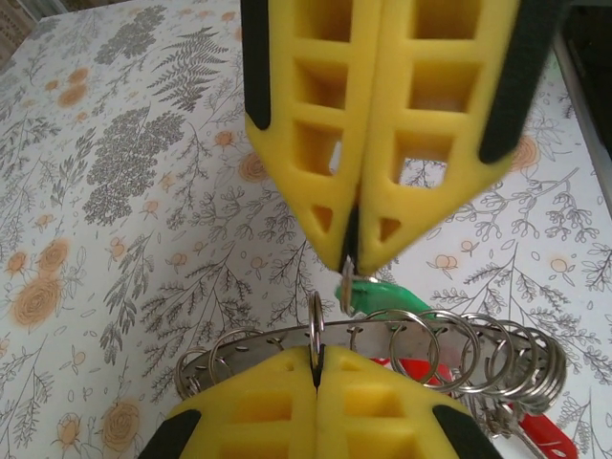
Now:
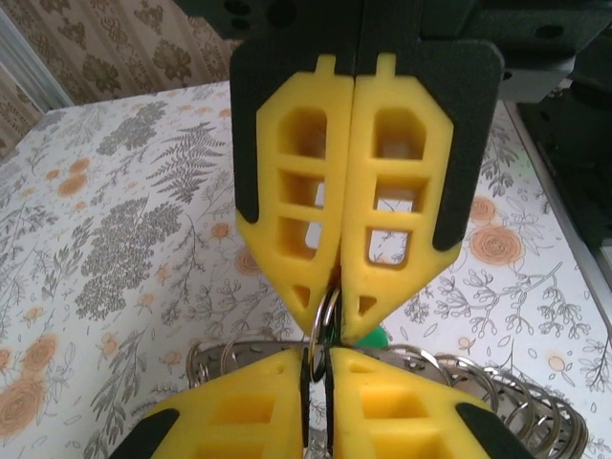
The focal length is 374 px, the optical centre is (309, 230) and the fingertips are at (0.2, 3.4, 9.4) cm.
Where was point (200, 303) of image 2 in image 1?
[204, 209]
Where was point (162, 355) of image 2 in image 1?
[168, 257]
